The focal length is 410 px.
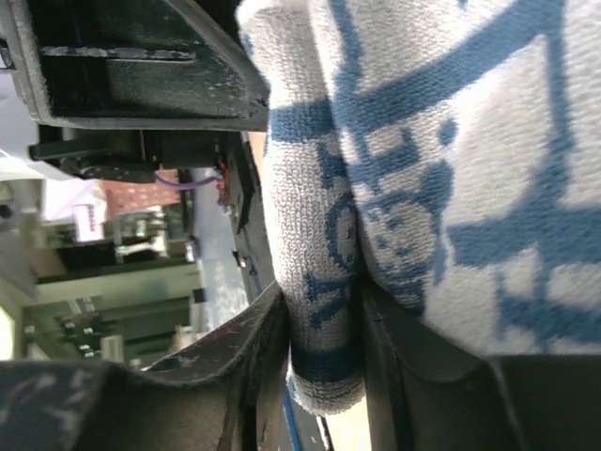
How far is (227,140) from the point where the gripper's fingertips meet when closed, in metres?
0.271

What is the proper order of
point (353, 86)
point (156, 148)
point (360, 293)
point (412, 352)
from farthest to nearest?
point (156, 148)
point (360, 293)
point (353, 86)
point (412, 352)

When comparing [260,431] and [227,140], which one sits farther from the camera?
[227,140]

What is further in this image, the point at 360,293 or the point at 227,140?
the point at 227,140

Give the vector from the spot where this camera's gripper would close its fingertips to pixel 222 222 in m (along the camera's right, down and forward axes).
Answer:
(-0.108, -0.026, 0.374)

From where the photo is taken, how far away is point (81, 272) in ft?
14.309

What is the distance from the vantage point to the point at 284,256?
0.122 meters

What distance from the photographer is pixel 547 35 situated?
71 mm

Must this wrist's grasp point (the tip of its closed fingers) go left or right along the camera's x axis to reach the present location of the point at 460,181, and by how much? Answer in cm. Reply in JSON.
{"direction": "right", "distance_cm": 2.8}

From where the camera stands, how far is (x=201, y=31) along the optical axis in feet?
0.432

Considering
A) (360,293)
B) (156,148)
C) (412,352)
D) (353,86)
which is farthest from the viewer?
(156,148)

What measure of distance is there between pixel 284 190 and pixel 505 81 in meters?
0.063

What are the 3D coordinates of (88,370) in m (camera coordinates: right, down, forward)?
(-0.017, 0.012, 0.035)

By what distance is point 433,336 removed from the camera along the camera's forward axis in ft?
0.286

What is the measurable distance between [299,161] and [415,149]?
0.032 meters

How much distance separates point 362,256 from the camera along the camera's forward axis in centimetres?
12.6

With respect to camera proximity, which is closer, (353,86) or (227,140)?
(353,86)

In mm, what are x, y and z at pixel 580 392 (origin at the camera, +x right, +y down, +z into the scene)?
(22, 13, 30)

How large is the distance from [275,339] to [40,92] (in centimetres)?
11.3

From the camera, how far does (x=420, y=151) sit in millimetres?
102

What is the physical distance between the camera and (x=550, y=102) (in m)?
0.072

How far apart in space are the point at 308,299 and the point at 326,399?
0.117 ft

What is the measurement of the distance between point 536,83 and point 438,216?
0.128 feet

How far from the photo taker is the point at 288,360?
0.132 m

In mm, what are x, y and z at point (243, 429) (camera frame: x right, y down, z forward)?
(-10, 36, 72)

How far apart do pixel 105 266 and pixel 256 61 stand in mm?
4768

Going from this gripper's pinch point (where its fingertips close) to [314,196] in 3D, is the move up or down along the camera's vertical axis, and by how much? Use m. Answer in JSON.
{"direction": "up", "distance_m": 0.030}
